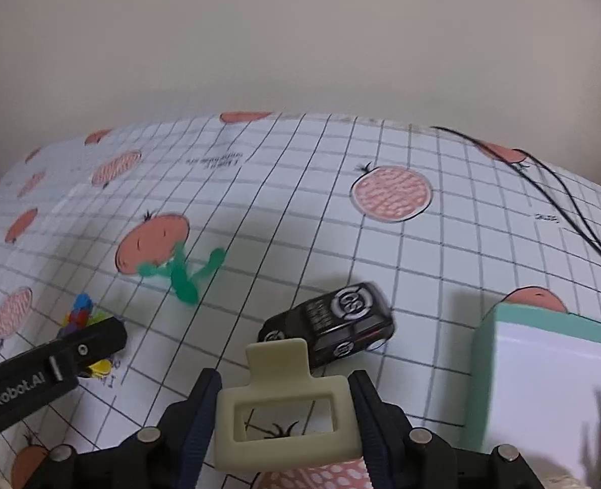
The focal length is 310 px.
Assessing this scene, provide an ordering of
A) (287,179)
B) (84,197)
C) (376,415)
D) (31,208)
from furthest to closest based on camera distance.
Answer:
1. (31,208)
2. (84,197)
3. (287,179)
4. (376,415)

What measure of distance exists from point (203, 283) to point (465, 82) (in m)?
0.339

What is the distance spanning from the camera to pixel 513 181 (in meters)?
0.241

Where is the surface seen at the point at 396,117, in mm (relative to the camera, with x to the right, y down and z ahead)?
(116, -158, 345)

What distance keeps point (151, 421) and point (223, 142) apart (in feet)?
0.911

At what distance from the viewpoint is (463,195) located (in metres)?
0.231

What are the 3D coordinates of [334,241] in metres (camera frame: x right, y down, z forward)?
(0.023, -0.002, 0.211)

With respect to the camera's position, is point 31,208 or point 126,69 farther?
point 126,69

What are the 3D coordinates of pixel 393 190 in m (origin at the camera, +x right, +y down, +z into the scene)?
(0.074, -0.045, 0.240)

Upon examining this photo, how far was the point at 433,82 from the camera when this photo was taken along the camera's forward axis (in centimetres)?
29.5

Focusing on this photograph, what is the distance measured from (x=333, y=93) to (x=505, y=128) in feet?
0.700

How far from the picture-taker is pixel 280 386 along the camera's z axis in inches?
4.02

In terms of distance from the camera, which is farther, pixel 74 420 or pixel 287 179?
pixel 287 179

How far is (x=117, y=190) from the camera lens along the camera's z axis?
29.9 cm

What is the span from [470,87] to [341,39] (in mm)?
152

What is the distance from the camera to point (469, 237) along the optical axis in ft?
0.664

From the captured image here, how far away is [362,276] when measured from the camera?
0.191 meters

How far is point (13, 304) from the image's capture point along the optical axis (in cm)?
21.6

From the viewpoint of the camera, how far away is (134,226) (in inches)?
9.95

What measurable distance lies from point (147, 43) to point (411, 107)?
373 millimetres

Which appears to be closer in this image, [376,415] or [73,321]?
[376,415]

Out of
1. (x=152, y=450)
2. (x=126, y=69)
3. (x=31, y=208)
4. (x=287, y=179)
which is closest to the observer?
(x=152, y=450)

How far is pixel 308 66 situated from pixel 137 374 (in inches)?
14.13
